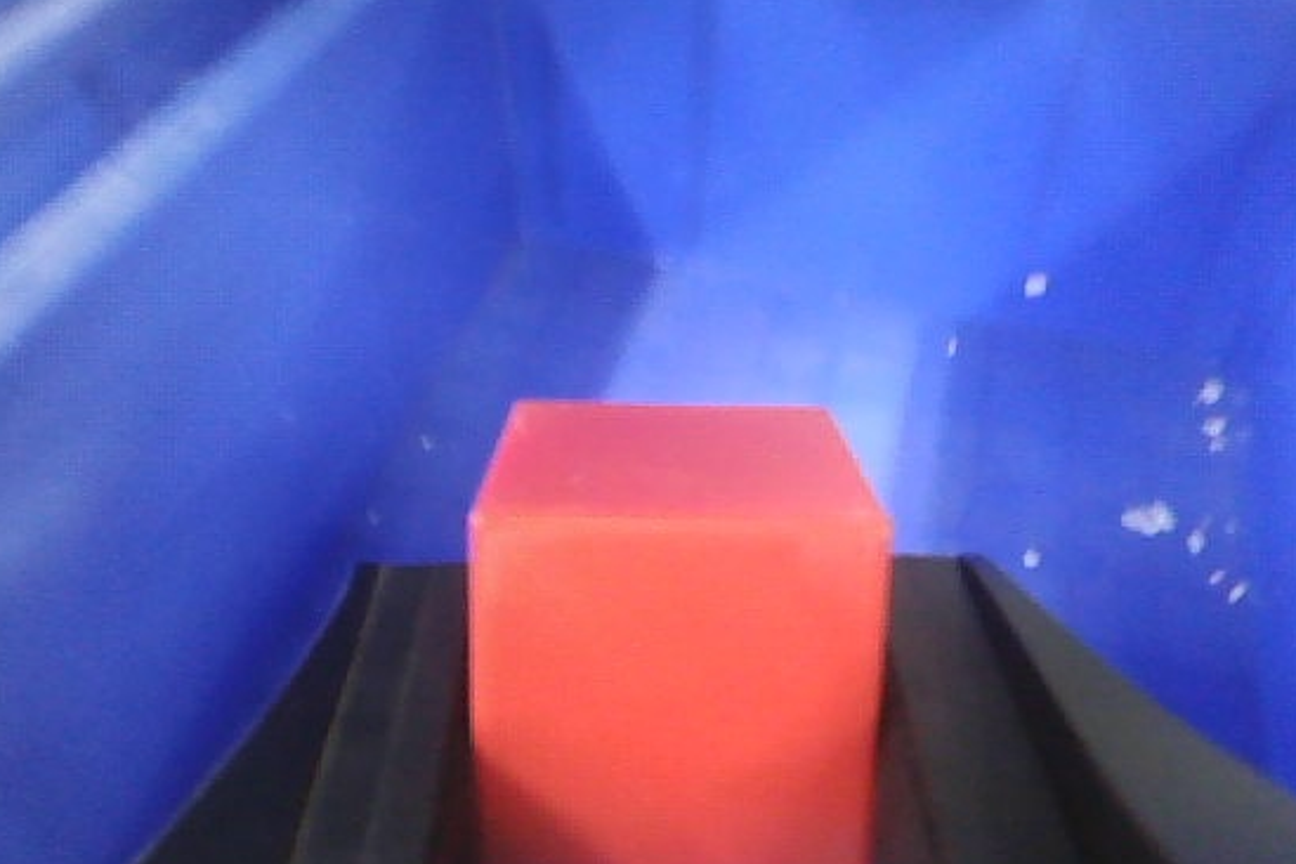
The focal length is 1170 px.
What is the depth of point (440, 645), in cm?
10.7
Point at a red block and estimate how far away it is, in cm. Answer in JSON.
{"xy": [681, 563], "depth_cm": 9.6}
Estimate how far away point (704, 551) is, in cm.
9.6
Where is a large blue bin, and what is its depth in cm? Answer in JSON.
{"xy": [41, 15], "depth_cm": 34.8}
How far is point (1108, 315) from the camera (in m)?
0.485
